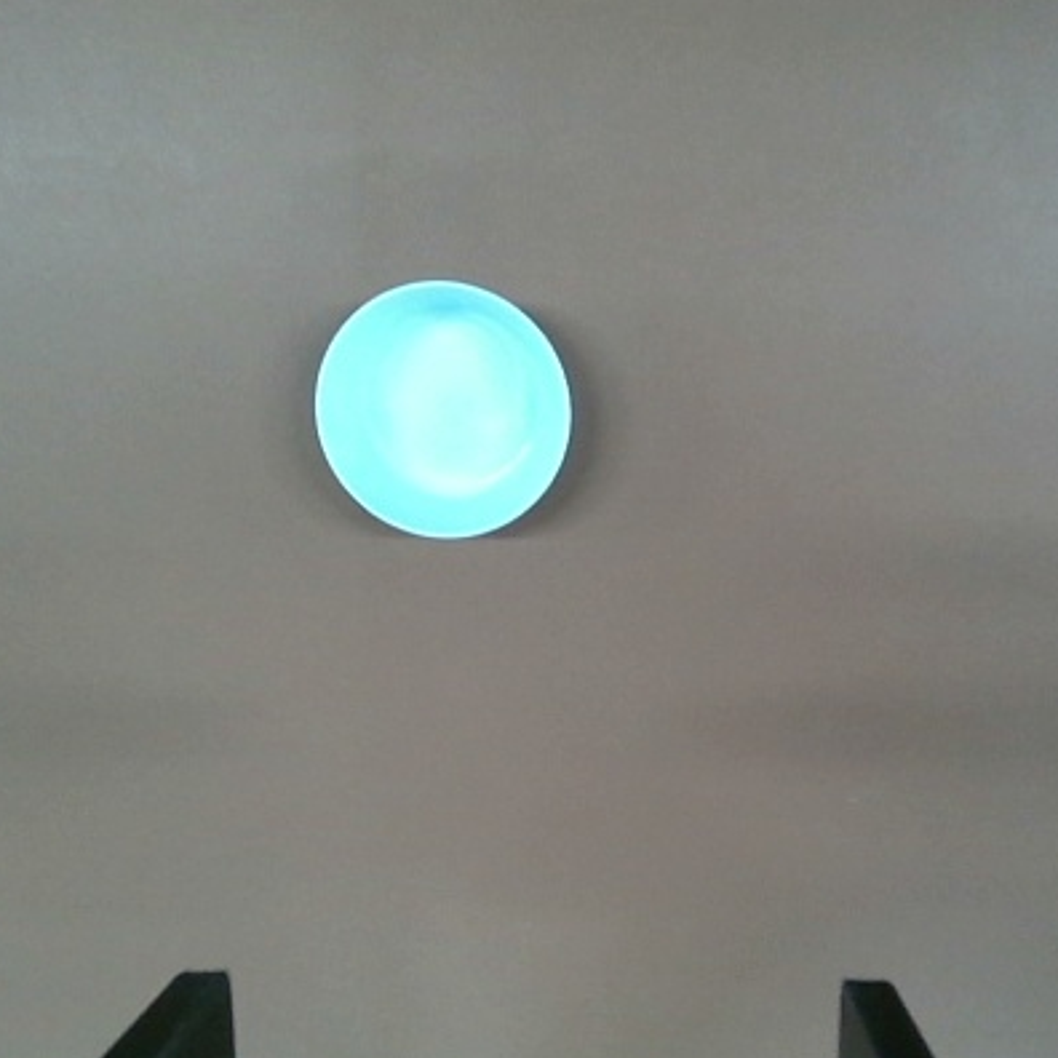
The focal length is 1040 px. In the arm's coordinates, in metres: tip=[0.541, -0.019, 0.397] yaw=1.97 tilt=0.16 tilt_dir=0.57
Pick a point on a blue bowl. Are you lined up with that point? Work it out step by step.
Blue bowl: at (447, 410)
Where the gripper would land: (563, 535)
Error right in the image ≈ -0.058 m
Error up in the image ≈ 0.067 m
Image right, in the arm's axes = (cos(yaw), sin(yaw)) = (cos(1.97), sin(1.97)) = (-0.389, 0.921)
Image up, in the arm's axes = (-sin(yaw), cos(yaw)) = (-0.921, -0.389)
Move = error right * image right + error up * image up = -0.058 * (-0.389, 0.921) + 0.067 * (-0.921, -0.389) = (-0.039, -0.079) m
New position = tip + move = (0.541, -0.019) + (-0.039, -0.079) = (0.502, -0.098) m
Length of the move = sqrt((-0.039)^2 + (-0.079)^2) = 0.088 m
Lined up (within 0.02 m)? 0.088 >= 0.02, so no
